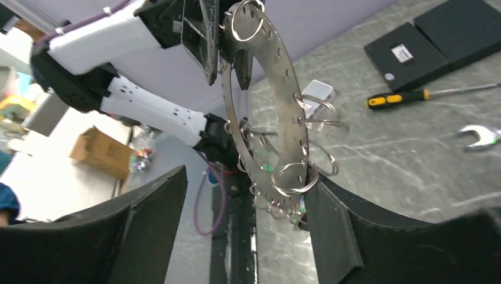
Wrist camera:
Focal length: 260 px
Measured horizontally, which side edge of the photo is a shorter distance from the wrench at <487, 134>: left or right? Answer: Right
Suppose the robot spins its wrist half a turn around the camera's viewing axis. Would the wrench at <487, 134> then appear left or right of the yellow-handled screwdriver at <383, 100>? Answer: Left
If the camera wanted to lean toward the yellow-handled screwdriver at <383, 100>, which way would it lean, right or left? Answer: Right
